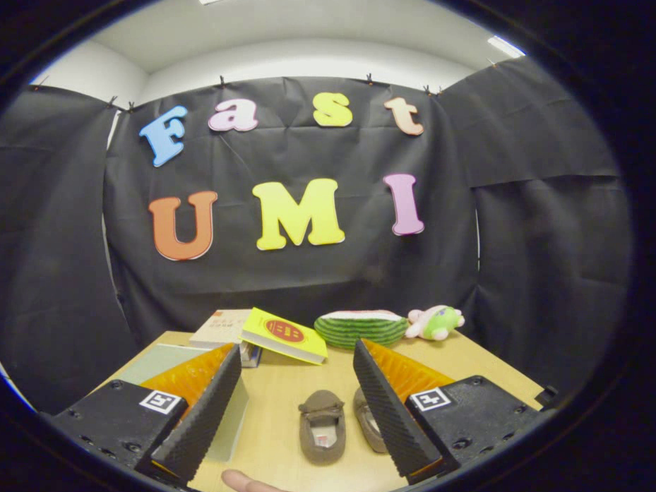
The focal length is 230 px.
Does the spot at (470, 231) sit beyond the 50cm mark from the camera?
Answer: yes
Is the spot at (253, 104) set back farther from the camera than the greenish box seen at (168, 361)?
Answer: yes
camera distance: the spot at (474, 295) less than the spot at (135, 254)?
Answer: no
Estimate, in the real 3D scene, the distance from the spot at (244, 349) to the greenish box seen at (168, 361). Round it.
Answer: approximately 24cm
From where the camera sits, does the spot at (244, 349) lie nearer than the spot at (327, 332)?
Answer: yes
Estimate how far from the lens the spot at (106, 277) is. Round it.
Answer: approximately 66cm
